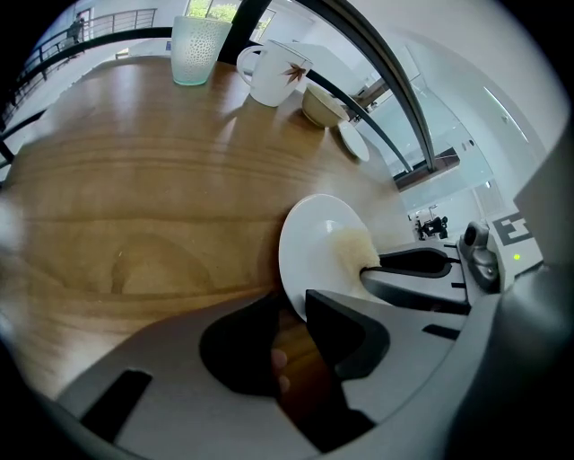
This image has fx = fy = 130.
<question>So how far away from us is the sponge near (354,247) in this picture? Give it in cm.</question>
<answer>13.9 centimetres</answer>
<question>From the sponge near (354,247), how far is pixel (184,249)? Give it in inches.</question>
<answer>6.2 inches</answer>
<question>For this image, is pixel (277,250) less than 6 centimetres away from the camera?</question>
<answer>no</answer>
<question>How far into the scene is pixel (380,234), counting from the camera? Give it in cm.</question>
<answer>24.1 centimetres</answer>
